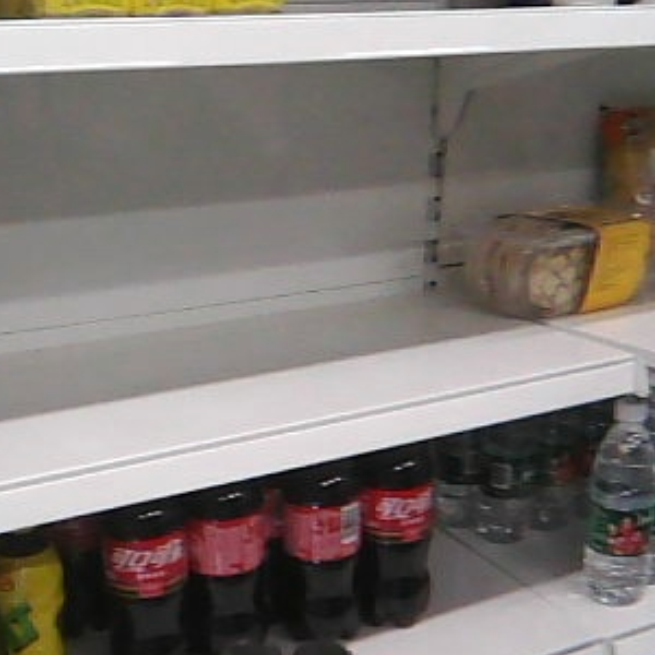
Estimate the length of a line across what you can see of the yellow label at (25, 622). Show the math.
Physical span ≈ 5.1 cm
Edge pixels: (0, 623), (58, 621)
Span in the image = √((58 - 0)² + (623 - 621)²) = 58 px
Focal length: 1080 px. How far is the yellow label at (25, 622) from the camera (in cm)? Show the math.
Depth = focal length × physical span / span in the image = 1080 × 5.1 / 58 = 95.0 cm
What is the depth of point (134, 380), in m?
0.961
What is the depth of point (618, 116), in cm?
127.6
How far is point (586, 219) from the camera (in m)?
1.125
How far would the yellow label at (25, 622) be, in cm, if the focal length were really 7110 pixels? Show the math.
Depth = focal length × physical span / span in the image = 7110 × 5.1 / 58 = 625.2 cm
